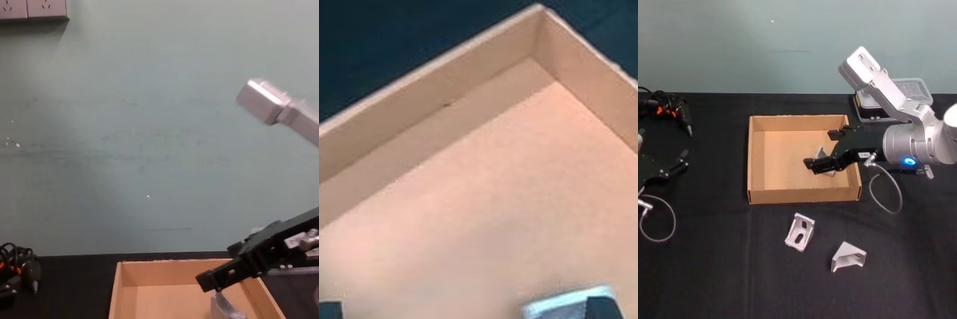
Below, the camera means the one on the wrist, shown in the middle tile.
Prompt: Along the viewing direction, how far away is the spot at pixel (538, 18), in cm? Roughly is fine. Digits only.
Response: 34

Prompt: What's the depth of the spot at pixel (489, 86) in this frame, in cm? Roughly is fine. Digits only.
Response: 35

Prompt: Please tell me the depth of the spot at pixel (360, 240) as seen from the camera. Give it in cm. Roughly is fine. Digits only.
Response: 29

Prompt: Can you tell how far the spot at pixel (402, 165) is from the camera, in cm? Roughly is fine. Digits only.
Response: 32

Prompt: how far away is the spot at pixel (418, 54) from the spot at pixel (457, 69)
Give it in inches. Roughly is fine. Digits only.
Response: 2

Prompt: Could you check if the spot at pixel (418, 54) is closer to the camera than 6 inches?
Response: no

